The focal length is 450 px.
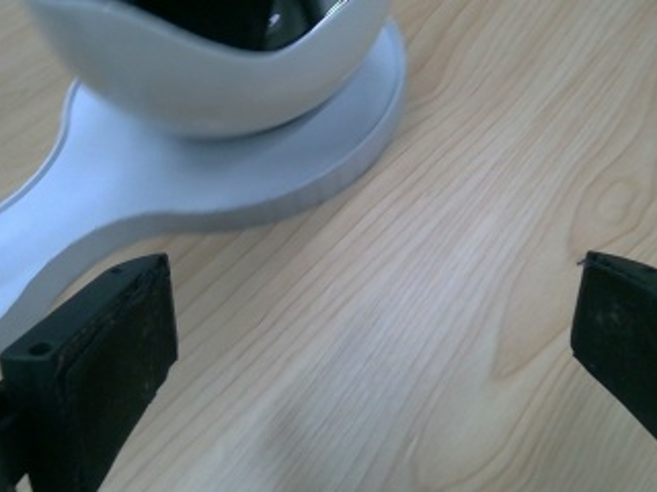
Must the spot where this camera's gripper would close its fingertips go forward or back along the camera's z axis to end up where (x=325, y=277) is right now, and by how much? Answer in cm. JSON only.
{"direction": "forward", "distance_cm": 5.7}

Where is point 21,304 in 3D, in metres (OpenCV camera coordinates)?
(-0.116, 0.022, 0.166)

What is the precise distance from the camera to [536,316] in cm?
15.4

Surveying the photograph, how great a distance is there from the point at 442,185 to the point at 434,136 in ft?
0.09

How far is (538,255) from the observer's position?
166mm

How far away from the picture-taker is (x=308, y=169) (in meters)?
0.18

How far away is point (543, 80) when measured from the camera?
0.21 metres

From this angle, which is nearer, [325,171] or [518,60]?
[325,171]

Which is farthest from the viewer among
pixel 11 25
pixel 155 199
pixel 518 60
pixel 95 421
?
pixel 11 25

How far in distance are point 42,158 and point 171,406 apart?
0.492 feet

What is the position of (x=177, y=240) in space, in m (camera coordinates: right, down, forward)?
(-0.063, -0.002, 0.187)

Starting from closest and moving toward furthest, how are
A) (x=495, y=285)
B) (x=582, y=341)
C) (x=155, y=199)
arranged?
(x=582, y=341), (x=495, y=285), (x=155, y=199)

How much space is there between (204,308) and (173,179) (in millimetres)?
58

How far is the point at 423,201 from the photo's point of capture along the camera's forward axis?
183 mm

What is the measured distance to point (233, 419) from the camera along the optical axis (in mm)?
147

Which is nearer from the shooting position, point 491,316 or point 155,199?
point 491,316

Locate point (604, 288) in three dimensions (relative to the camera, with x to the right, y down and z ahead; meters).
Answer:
(0.053, 0.008, 0.085)

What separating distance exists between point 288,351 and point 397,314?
4.1 centimetres

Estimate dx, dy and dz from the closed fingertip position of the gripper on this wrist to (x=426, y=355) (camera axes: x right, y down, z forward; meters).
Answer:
(0.024, 0.030, 0.038)

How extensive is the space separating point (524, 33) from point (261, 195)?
6.50 inches

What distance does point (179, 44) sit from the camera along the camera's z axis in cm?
12.4

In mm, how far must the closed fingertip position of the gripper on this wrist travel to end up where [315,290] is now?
57

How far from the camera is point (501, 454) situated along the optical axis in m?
0.13

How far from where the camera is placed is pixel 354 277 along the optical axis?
6.65 inches

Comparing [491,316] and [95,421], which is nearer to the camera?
[95,421]

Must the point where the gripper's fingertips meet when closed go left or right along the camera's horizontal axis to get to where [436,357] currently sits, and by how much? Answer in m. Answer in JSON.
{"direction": "right", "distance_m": 0.028}

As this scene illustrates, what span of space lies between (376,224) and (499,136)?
0.07m
